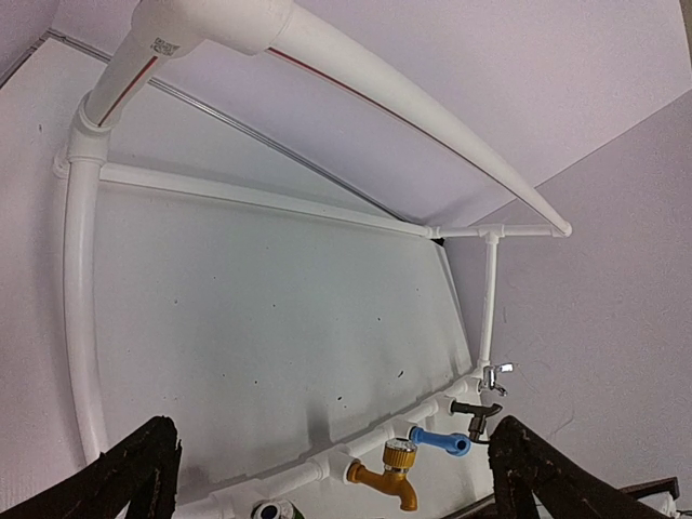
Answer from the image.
The gripper should point straight at the golden faucet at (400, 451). How far must it move in each in-plane direction (cm)? A rough figure will do. Answer in a sentence.
The planar move that aligns the end effector with the golden faucet is 7 cm to the right and 27 cm down.

What forward distance along the gripper's pointing direction separates the fingertips from the golden faucet (cm)? A rough figure will do. Answer in a sentence.
Projected onto the approach axis, the distance from the fingertips to the golden faucet comes to 18 cm.

